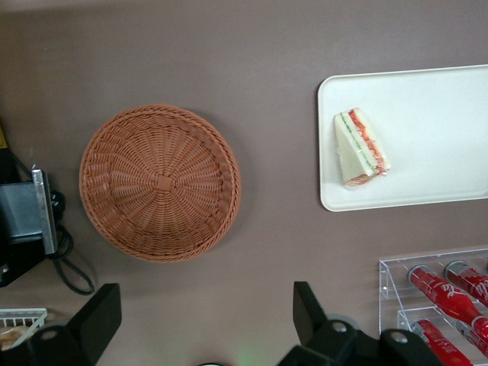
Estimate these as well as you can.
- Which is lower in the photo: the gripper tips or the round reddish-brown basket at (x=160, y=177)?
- The gripper tips
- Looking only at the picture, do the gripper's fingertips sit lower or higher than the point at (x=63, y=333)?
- Higher
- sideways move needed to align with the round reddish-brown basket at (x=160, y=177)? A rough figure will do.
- Left 151 millimeters
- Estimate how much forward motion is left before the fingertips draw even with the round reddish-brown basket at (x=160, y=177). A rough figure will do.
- 417 millimeters
